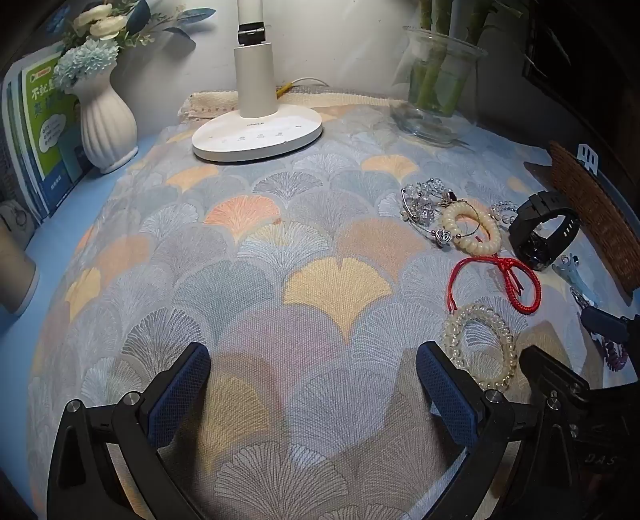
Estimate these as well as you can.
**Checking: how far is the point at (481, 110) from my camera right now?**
32.3cm.

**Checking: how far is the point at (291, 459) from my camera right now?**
8.4cm.

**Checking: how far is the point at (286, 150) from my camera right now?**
22.2cm.

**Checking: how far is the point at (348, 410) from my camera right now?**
9.8cm.

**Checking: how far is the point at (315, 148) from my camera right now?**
23.6cm.

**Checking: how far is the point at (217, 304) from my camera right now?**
12.9cm.

